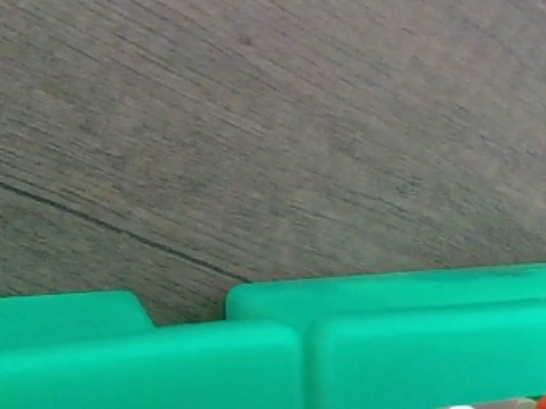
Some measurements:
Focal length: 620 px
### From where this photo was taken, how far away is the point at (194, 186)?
13.4 centimeters

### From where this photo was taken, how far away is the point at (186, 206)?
13.4 centimeters

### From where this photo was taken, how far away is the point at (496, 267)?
15.8 centimeters

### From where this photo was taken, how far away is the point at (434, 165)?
15.2 centimeters

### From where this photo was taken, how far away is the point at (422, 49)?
15.0 centimeters

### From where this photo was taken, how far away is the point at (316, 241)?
14.4 centimeters

